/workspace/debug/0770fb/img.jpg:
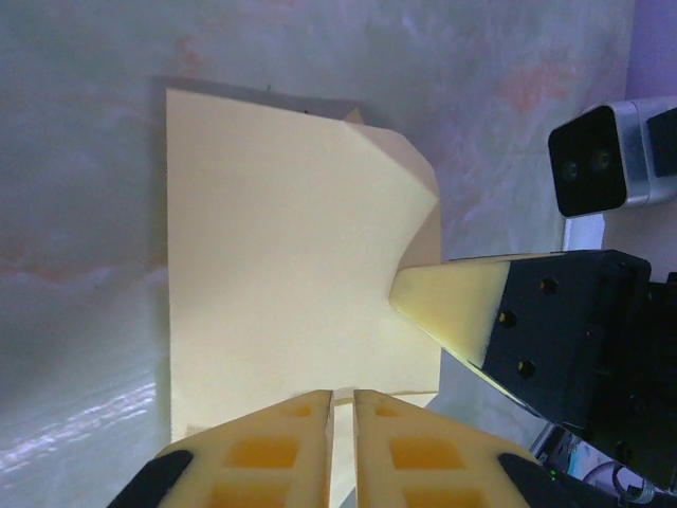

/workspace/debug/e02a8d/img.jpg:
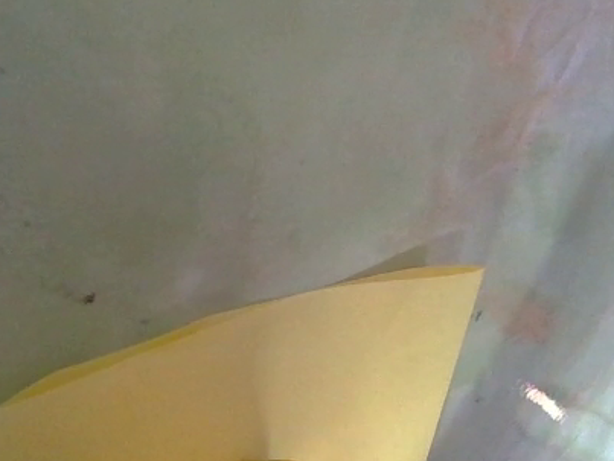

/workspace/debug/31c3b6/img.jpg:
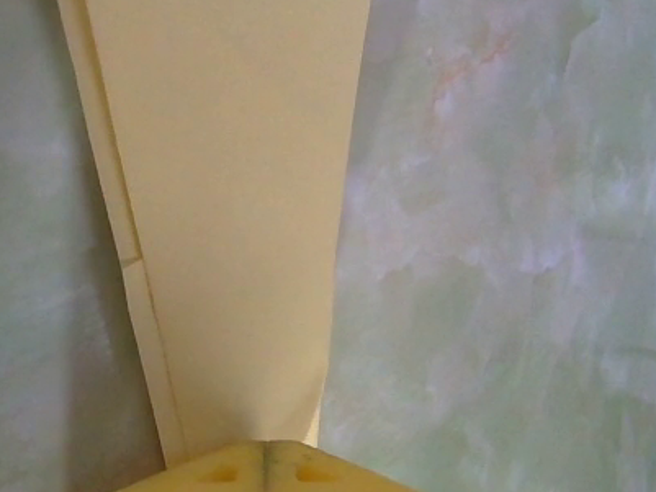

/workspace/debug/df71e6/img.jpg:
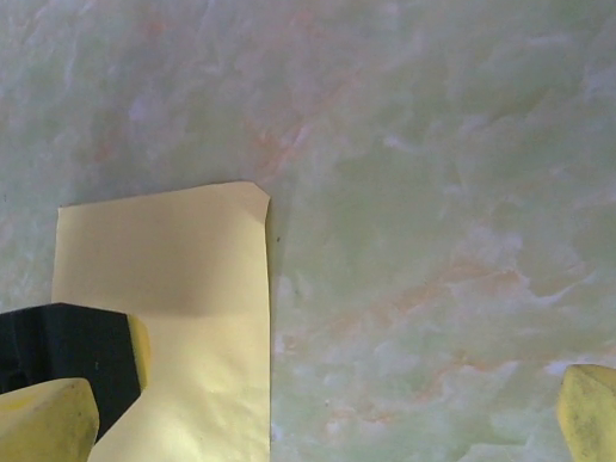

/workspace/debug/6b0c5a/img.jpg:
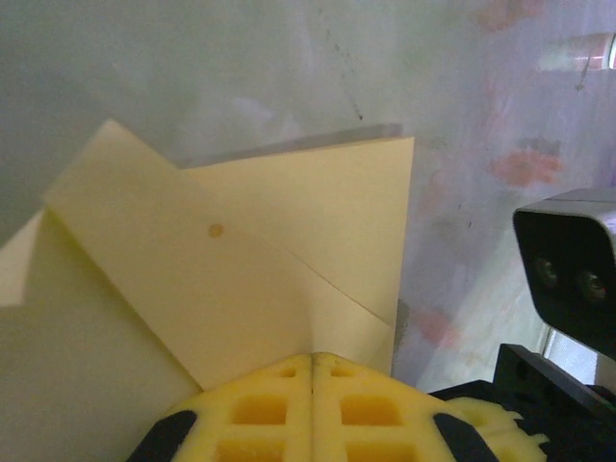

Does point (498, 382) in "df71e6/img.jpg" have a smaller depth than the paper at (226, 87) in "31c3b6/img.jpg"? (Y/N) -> N
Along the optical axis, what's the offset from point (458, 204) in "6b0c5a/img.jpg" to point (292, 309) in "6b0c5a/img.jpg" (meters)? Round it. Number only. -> -0.06
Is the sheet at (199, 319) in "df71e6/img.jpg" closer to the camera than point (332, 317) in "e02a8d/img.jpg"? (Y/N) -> N
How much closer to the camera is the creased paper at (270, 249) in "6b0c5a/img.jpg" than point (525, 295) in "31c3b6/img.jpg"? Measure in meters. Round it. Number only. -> 0.08
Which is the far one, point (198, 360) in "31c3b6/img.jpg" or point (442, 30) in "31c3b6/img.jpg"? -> point (442, 30) in "31c3b6/img.jpg"
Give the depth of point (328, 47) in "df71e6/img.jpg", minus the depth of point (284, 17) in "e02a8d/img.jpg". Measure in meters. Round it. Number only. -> 0.16
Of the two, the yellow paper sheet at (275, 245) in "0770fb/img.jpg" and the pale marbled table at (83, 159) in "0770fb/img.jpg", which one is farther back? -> yellow paper sheet
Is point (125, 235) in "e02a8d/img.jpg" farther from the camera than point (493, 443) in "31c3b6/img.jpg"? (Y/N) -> N
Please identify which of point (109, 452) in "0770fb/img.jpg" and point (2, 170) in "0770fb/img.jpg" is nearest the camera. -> point (2, 170) in "0770fb/img.jpg"
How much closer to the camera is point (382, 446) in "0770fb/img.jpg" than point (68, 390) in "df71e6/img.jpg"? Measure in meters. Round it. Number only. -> 0.02
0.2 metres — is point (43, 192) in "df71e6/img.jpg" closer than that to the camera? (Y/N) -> N
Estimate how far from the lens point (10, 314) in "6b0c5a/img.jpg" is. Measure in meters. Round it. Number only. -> 0.05
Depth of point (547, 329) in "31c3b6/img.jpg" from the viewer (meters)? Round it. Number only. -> 0.17
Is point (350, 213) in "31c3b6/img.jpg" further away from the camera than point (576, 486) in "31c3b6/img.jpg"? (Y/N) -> N
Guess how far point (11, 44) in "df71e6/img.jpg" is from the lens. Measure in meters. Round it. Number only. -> 0.41
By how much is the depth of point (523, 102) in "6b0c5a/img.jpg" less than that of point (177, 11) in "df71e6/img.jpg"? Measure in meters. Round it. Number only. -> 0.12
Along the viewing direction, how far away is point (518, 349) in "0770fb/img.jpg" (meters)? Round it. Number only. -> 0.13
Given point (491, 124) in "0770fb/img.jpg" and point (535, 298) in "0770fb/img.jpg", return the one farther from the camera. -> point (491, 124) in "0770fb/img.jpg"
